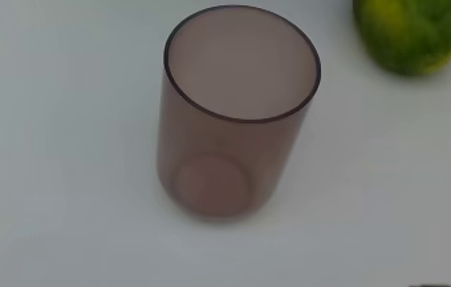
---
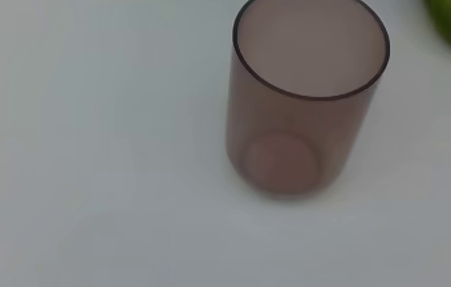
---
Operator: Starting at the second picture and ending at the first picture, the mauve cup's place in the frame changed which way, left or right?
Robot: left
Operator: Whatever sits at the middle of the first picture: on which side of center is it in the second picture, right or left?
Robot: right
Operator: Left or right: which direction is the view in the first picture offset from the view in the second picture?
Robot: right
